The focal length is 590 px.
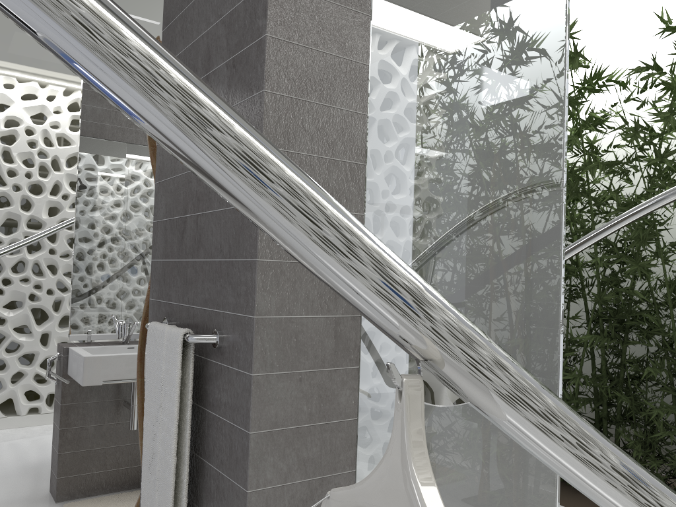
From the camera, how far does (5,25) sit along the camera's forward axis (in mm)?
4817

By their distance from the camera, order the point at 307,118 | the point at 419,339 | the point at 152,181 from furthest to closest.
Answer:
the point at 152,181 → the point at 307,118 → the point at 419,339

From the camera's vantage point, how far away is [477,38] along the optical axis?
1.81 meters

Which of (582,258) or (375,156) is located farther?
(582,258)

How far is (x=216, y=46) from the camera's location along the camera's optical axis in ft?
5.37

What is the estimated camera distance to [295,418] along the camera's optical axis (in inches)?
55.8

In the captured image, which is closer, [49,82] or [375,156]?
[375,156]

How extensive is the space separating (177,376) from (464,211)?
0.94 meters

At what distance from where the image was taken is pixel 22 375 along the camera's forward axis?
5.51m

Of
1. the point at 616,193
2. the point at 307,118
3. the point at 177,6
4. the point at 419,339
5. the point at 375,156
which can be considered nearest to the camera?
the point at 419,339

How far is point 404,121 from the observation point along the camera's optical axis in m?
1.63

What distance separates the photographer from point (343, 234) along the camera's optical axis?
467 millimetres

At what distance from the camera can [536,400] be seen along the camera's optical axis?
0.53 meters

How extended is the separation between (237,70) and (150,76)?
1.15 meters

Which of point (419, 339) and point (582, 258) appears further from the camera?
point (582, 258)

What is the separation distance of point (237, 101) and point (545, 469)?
5.06ft

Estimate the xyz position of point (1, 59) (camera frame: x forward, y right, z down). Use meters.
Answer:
(4.80, -2.76, -1.59)

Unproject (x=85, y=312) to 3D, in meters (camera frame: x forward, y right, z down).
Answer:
(3.41, -1.47, 0.34)

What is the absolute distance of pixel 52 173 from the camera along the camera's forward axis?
5370mm

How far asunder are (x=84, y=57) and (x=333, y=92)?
1.13 m

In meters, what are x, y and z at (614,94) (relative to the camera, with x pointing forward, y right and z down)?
(5.02, 2.38, -1.37)

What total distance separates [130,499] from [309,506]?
2.24 meters

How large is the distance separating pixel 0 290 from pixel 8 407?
131 centimetres
